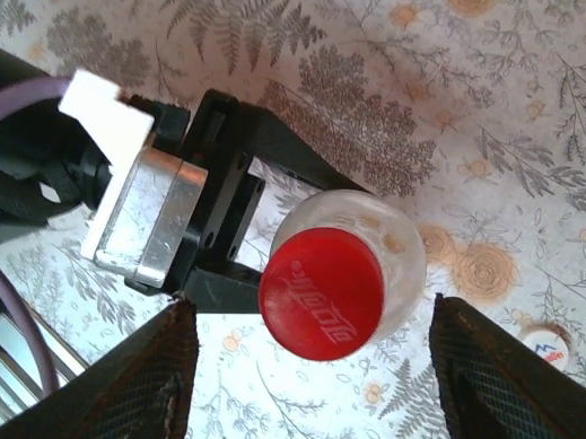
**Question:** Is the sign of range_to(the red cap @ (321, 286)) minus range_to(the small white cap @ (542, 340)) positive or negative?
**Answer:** negative

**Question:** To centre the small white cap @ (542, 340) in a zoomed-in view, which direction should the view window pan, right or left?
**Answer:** right

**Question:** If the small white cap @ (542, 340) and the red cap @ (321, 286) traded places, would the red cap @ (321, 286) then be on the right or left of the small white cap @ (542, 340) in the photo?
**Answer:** right

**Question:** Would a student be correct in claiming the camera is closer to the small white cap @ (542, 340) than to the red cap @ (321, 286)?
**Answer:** no

